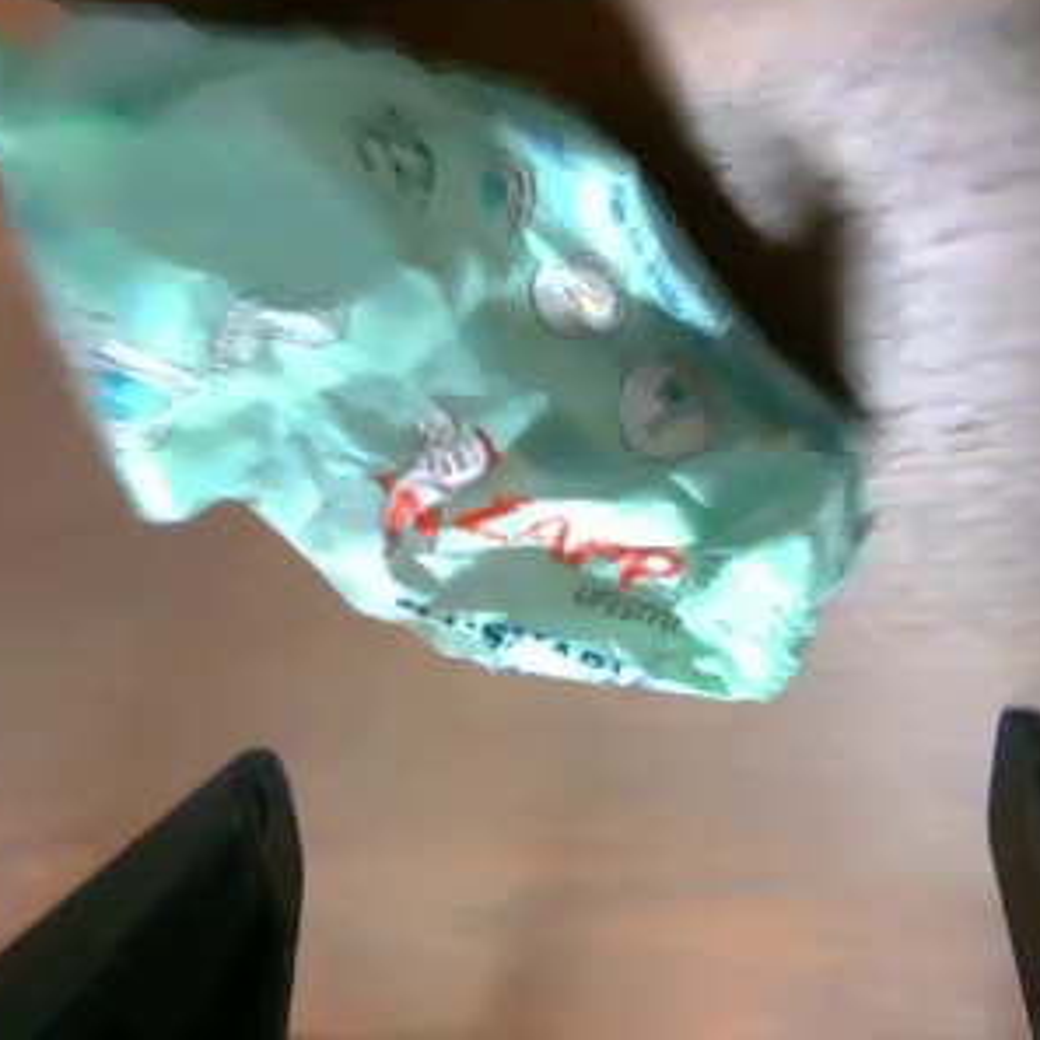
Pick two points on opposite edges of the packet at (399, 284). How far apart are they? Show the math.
Actual span ~ 5.3 cm
Edges: (286, 536), (492, 79)
Span in the image = sqrt((492 - 286)**2 + (536 - 79)**2) = 501 px
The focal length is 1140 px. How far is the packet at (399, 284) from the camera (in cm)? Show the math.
Distance = focal length * actual span / span in the image = 1140 * 5.3 / 501 = 12.1 cm
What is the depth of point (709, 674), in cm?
13.5
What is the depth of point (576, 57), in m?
0.117
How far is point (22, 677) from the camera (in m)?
0.259
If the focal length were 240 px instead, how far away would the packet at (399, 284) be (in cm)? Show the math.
Distance = focal length * actual span / span in the image = 240 * 5.3 / 501 = 2.5 cm
